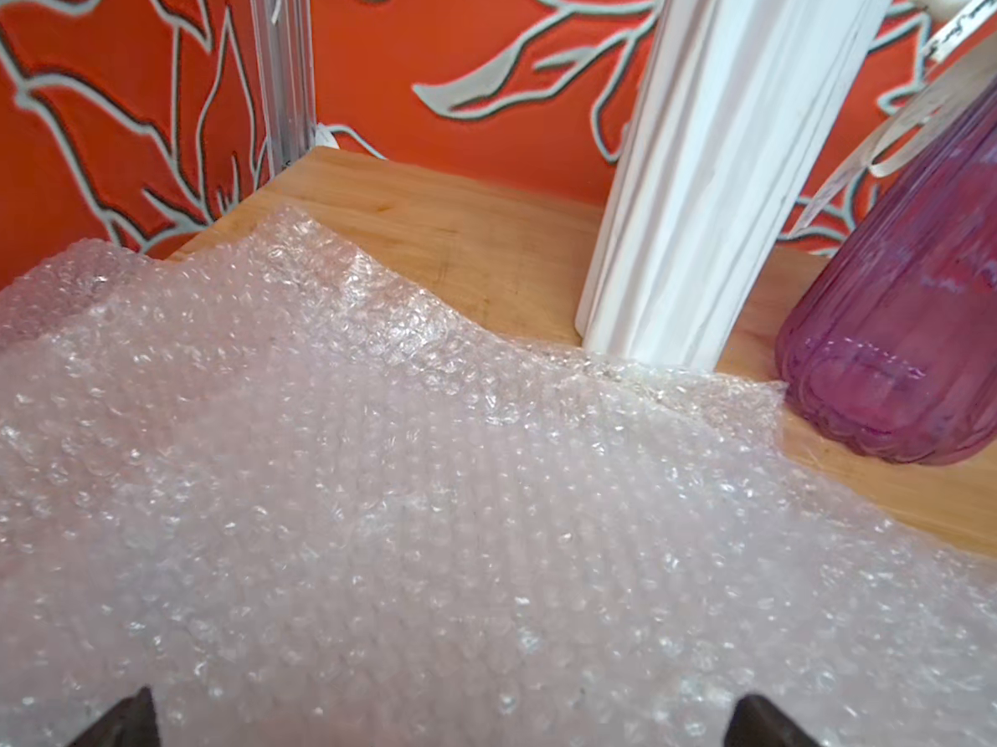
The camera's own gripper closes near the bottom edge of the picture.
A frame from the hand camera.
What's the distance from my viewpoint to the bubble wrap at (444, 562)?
That's 19.7cm.
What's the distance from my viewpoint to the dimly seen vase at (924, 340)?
That's 24.1cm.
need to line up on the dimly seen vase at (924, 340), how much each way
Slide 20.5cm right and 0.3cm up.
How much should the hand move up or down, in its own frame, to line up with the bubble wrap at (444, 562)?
Shift 4.7cm down.
